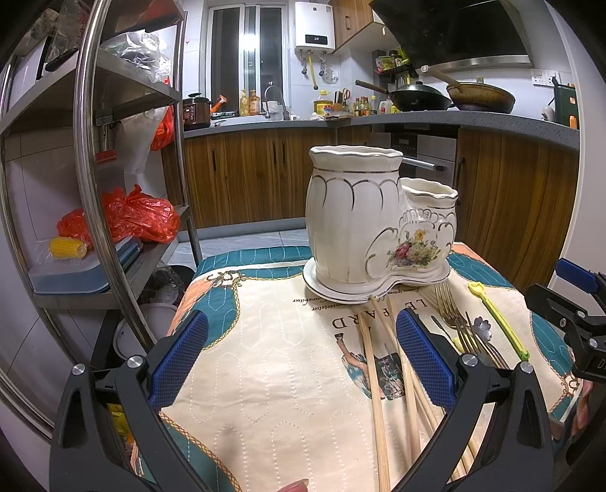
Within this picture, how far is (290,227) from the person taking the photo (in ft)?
5.621

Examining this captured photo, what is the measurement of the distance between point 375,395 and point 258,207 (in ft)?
5.079

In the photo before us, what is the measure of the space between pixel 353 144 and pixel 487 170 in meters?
0.932

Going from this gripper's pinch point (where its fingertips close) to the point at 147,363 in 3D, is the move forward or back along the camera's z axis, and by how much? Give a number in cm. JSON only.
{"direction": "back", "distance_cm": 6.9}

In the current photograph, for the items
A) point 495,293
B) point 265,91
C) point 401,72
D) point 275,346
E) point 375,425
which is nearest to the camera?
point 375,425

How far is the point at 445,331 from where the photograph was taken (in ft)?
0.615

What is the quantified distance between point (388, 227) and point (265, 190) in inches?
57.23

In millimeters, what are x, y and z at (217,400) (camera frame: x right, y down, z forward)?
(-59, 110, 135)

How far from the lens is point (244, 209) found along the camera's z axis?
1581 mm

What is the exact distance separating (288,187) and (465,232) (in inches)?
47.85

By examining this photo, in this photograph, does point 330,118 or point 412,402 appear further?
point 330,118

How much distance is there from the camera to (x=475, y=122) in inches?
16.51

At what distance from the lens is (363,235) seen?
7.21 inches

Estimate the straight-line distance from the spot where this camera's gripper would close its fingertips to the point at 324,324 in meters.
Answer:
0.093

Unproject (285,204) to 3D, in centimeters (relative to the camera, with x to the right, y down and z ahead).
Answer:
(-10.2, -30.7, 162.9)

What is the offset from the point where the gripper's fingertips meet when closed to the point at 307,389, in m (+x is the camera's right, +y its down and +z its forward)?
(0.006, 0.069, 0.018)

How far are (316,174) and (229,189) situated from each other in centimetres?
143.2

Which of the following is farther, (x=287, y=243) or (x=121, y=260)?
(x=287, y=243)

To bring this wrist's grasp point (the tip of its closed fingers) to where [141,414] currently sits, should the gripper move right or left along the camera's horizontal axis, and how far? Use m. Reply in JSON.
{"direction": "left", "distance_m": 0.042}

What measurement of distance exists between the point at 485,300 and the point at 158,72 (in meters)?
0.764

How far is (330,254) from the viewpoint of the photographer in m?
0.206

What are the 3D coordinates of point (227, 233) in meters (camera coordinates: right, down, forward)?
(-0.522, -0.107, 1.637)

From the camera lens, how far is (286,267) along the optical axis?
292 millimetres

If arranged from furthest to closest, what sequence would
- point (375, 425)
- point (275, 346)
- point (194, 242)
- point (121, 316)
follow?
point (194, 242) → point (121, 316) → point (275, 346) → point (375, 425)

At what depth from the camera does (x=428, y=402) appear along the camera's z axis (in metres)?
0.124

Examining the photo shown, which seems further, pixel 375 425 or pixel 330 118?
pixel 330 118

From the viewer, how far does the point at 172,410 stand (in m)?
0.119
